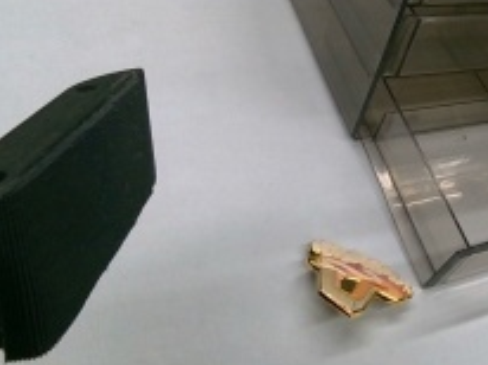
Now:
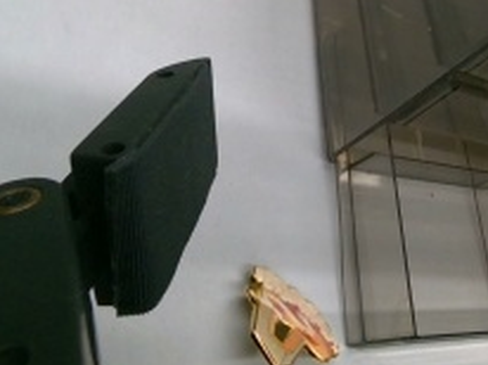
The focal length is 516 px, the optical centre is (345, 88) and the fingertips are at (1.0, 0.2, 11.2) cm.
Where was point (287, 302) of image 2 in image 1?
[349, 262]
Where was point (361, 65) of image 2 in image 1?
[346, 46]
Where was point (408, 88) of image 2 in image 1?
[381, 40]
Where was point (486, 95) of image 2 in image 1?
[467, 18]
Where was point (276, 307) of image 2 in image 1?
[338, 268]
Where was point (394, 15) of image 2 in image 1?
out of view
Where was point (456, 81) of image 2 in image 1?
[418, 14]
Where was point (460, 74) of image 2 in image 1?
[419, 7]
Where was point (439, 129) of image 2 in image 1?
[441, 68]
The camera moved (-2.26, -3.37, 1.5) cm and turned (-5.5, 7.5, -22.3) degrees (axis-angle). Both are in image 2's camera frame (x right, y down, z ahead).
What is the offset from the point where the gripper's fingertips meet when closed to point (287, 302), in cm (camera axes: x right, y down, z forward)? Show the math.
In image 1: (349, 262)
Lens distortion: small
With the camera's turn undone = (349, 262) rotated by (5.5, -7.5, 22.3) degrees = (227, 188)
Disparity in y = 188 - 302 = -114 px
Pixels from centre = 188 - 88 = 100 px
Depth = (focal length * move down - pixels from centre * move ahead) / disparity = (516 * (-3.37) - 100 * 1.5) / (-114) = (-1738.92 - 150) / (-114) = -1888.92 / (-114) = 16.6 cm
Right of the camera = (x - centre x) * depth / focal length = (287 - 345) * 16.6 / 516 = -1.9 cm
Down from the camera = (y - centre y) * depth / focal length = (302 - 88) * 16.6 / 516 = 6.9 cm
Offset = (right, down, depth) - fingertips = (-1.9, 6.9, 16.6) - (1.0, 0.2, 11.2) = (-2.9, 6.7, 5.4) cm
Would the fingertips close on that exact spot? no
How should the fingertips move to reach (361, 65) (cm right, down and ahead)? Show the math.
In image 1: (346, 46)
Lens distortion: small
With the camera's turn undone = (346, 46) rotated by (5.5, -7.5, 22.3) degrees = (305, -13)
Disparity in y = -13 - 65 = -78 px
Pixels from centre = -13 - 88 = -101 px
Depth = (focal length * move down - pixels from centre * move ahead) / disparity = (516 * (-3.37) - (-101) * 1.5) / (-78) = (-1738.92 - (-151.5)) / (-78) = -1587.42 / (-78) = 20.4 cm
Right of the camera = (x - centre x) * depth / focal length = (361 - 345) * 20.4 / 516 = 0.6 cm
Down from the camera = (y - centre y) * depth / focal length = (65 - 88) * 20.4 / 516 = -0.9 cm
Offset = (right, down, depth) - fingertips = (0.6, -0.9, 20.4) - (1.0, 0.2, 11.2) = (-0.4, -1.1, 9.2) cm
Would the fingertips close on that exact spot? no
